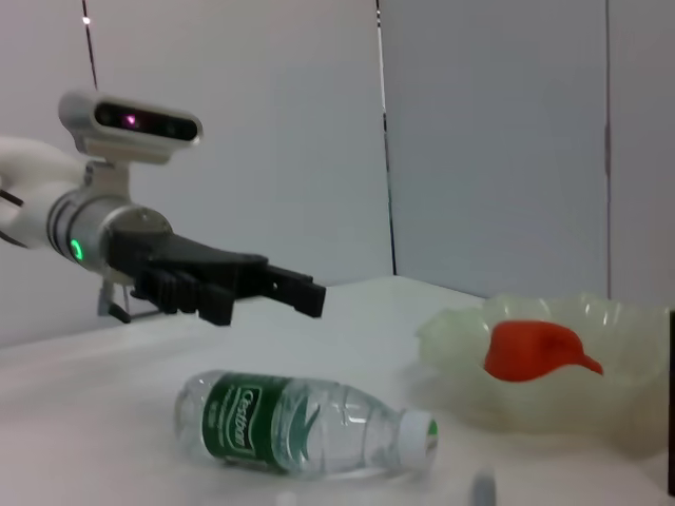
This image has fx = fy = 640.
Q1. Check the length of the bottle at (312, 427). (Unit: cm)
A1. Somewhere around 17.9 cm.

